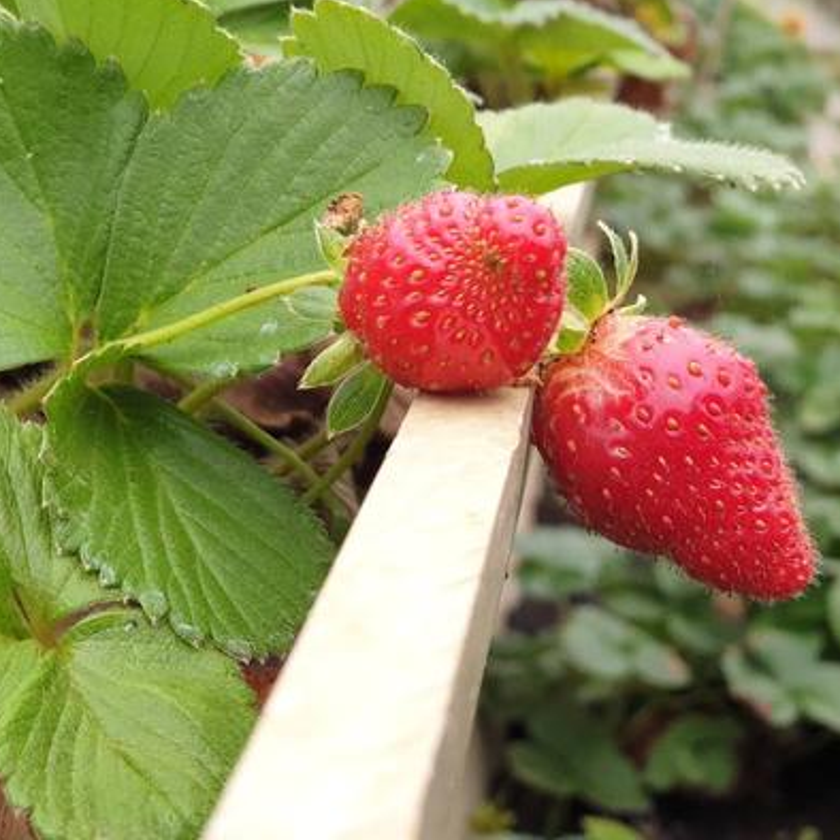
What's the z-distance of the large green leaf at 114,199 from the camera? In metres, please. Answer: Seen from the camera, the large green leaf at 114,199 lies at a depth of 0.298 metres.
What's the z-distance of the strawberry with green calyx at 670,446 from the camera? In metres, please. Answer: Seen from the camera, the strawberry with green calyx at 670,446 lies at a depth of 0.305 metres.
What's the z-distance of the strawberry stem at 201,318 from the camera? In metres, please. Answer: Seen from the camera, the strawberry stem at 201,318 lies at a depth of 0.288 metres.
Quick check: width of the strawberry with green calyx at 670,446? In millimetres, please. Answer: The strawberry with green calyx at 670,446 has a width of 29 millimetres.
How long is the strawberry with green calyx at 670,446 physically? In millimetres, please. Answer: At full length, the strawberry with green calyx at 670,446 measures close to 51 millimetres.
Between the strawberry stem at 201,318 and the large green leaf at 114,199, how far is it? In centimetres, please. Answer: A string stretched from the large green leaf at 114,199 to the strawberry stem at 201,318 would measure 2.2 centimetres.
